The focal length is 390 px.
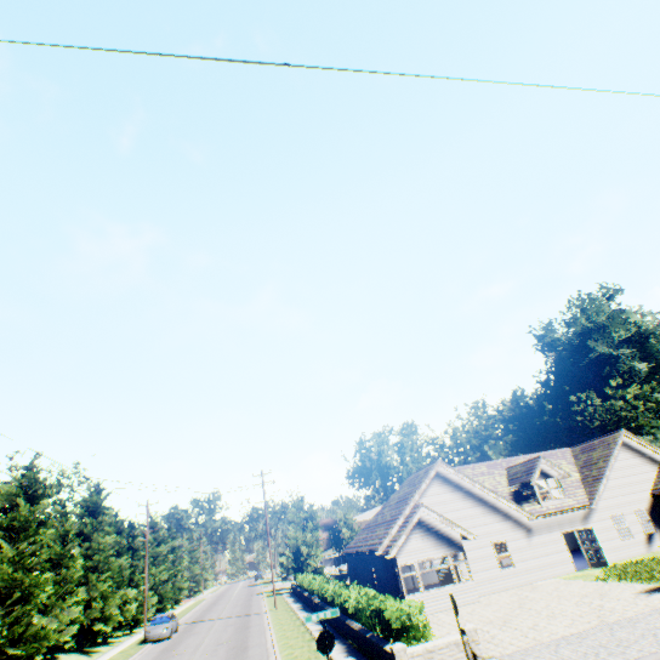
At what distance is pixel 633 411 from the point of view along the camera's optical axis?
5714cm

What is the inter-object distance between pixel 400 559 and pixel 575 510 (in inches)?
501

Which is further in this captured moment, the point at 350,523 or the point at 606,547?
the point at 350,523

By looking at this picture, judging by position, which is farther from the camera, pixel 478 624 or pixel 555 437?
pixel 555 437

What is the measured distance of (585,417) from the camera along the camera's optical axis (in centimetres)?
6217

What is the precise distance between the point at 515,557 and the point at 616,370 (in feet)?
182

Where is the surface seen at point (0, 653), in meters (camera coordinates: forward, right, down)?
(19.03, -17.01, 16.79)

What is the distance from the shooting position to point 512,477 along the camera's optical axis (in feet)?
91.7

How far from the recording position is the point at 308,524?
52313 mm

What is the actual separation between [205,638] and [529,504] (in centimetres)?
2416

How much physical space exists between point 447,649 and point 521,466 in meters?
19.0

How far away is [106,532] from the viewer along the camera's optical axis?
31532 mm

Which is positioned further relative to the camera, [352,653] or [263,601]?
[263,601]

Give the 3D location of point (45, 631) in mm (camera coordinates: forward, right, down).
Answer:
(19342, -14872, 15862)

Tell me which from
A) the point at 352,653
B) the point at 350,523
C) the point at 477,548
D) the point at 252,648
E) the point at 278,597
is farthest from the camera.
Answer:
the point at 350,523

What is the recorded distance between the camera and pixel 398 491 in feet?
93.2

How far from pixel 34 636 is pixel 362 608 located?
17.3m

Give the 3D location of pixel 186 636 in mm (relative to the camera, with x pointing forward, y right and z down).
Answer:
(28562, -11079, 23760)

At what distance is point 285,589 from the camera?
5023 centimetres

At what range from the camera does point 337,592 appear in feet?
69.8

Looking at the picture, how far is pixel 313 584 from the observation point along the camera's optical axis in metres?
31.4

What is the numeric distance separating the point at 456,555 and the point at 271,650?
11.5 m

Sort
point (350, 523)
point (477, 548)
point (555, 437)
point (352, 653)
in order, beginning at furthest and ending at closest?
point (555, 437) > point (350, 523) > point (477, 548) > point (352, 653)
